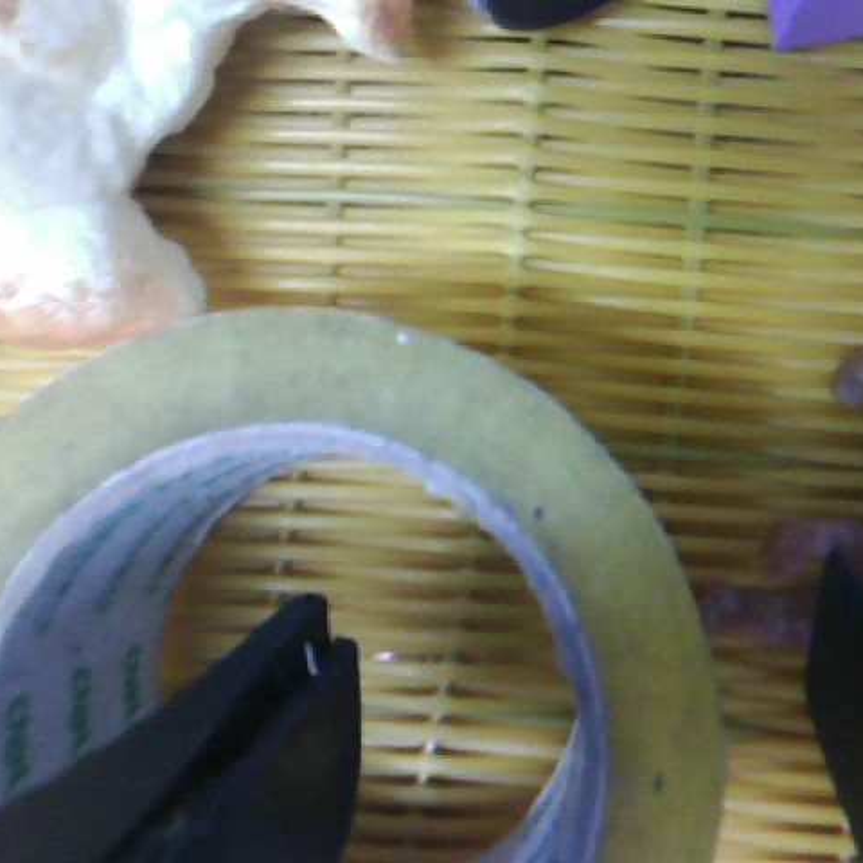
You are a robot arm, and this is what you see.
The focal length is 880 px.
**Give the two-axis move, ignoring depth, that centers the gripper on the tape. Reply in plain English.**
You'd go 0.060 m to the left and 0.024 m up.

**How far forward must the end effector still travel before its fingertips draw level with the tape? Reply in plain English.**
0.006 m more.

